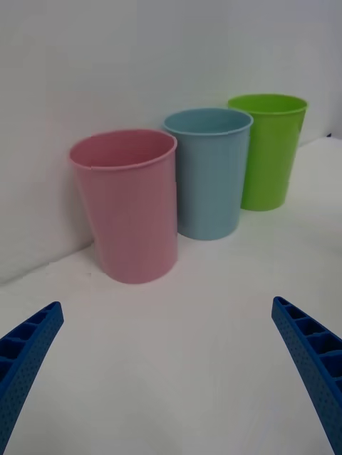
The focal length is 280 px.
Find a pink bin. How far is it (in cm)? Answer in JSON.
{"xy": [131, 202], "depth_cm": 39.4}
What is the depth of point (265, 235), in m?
0.579
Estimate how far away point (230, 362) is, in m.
0.363
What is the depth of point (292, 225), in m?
0.600
